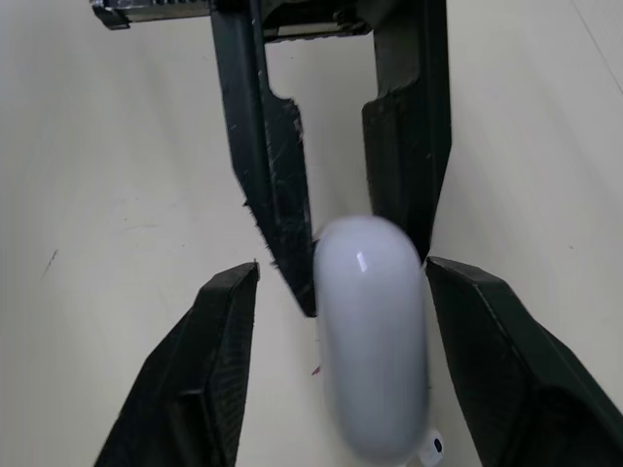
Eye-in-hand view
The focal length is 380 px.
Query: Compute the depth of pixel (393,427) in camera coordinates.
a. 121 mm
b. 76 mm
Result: b.
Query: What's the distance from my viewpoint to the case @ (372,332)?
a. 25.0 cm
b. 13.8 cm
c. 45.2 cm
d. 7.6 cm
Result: d.
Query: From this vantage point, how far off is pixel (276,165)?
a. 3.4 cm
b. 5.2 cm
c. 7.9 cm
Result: c.
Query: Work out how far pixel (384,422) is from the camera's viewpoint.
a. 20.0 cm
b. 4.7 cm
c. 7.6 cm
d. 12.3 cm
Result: c.
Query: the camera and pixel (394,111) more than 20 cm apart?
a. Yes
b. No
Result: b.
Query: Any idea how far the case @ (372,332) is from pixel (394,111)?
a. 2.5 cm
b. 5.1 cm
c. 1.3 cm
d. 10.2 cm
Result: b.
